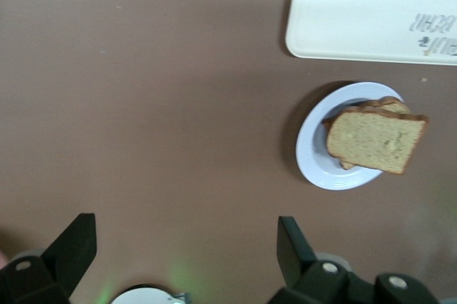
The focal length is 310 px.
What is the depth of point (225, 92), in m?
0.53
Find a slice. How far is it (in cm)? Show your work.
Pixel: (369, 137)
Endpoints: (330, 126), (416, 146)
Size in pixels = √((416 - 330)² + (146 - 126)²) = 88 px
True size ≈ 14.1 cm
Distance from the camera = focal length × true size / size in pixels = 310 × 14.1 / 88 = 49.7 cm
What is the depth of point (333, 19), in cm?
50.5
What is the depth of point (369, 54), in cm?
54.0
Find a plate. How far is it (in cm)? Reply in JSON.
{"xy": [322, 169], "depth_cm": 59.2}
